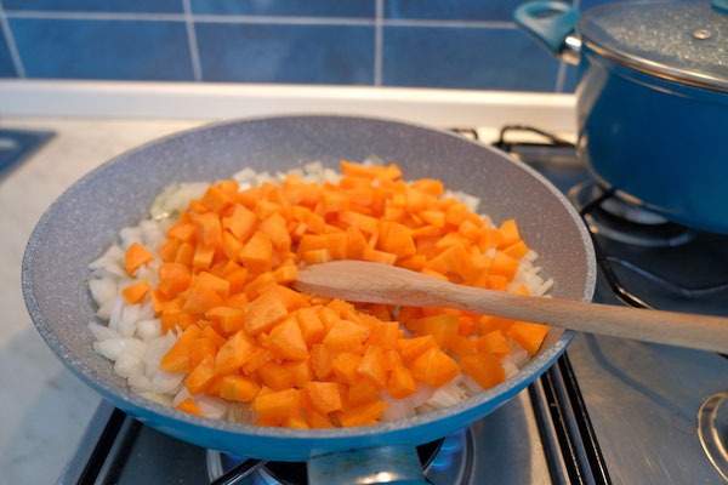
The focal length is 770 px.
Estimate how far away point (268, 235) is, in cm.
50.9
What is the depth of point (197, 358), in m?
0.439
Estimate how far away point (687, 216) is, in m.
0.517
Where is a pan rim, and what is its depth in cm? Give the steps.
Pixel: (293, 433)
Edge pixels: (26, 302), (589, 297)
Size in pixels = √((589 - 26)² + (302 - 297)²) = 563 px
Physical size ≈ 27.5 cm
Depth = focal length · physical size / size in pixels = 770 · 27.5 / 563 = 37.6 cm
